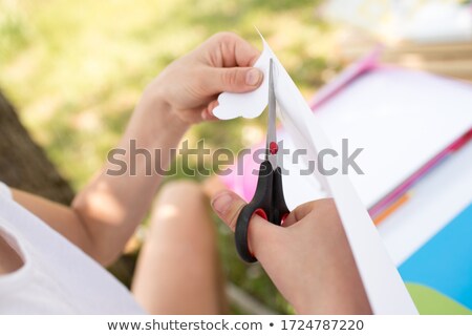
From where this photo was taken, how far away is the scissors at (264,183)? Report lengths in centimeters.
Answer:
60.9 cm
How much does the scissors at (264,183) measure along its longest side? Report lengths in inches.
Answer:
6.1 in
